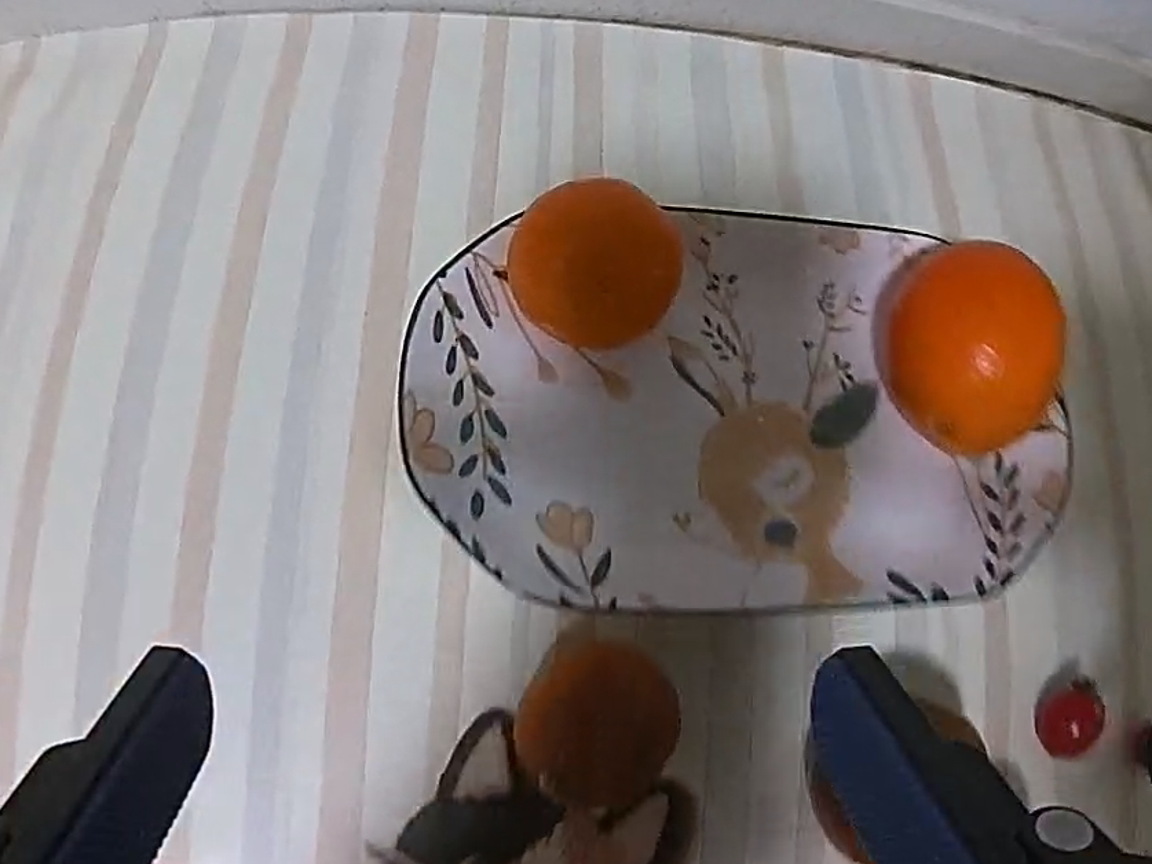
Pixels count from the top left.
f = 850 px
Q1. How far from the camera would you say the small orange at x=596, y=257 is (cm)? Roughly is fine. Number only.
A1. 28

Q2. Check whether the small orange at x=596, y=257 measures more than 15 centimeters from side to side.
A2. no

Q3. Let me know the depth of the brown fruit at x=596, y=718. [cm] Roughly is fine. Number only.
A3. 25

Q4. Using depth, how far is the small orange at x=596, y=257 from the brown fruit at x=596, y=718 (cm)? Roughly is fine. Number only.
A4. 15

